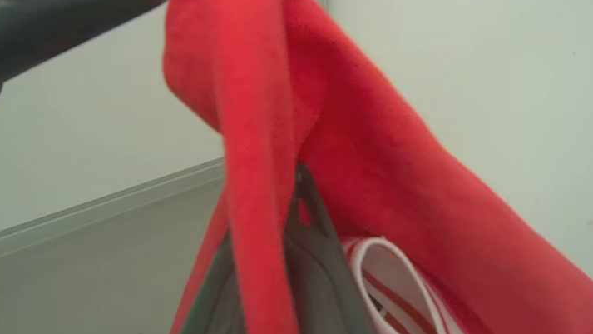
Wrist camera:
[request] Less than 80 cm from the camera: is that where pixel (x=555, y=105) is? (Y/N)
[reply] Y
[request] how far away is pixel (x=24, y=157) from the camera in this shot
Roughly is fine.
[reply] 70 cm
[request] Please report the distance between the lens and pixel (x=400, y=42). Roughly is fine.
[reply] 78 cm
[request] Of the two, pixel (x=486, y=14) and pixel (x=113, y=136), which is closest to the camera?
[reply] Pixel (x=486, y=14)
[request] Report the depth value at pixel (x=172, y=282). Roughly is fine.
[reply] 79 cm
